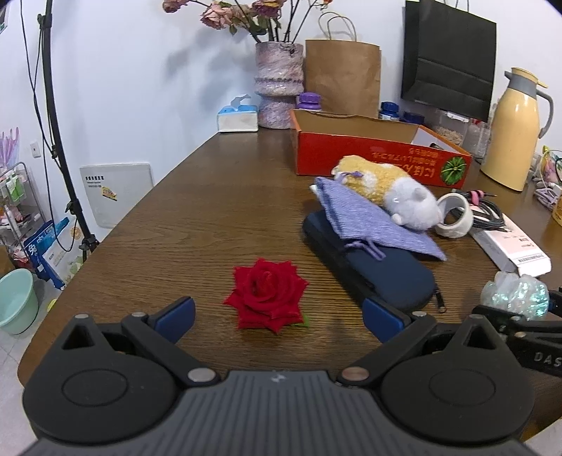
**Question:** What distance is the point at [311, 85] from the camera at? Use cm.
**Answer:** Looks like 63.0 cm.

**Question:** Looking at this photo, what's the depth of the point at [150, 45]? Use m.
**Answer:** Around 0.620 m.

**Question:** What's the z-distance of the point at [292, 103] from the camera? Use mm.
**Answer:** About 625 mm.

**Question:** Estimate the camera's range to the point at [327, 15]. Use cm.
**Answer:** Roughly 53.8 cm.

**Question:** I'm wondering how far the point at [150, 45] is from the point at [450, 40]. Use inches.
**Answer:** Straight line: 35.6 in.

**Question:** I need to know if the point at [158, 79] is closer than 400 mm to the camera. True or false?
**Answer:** false

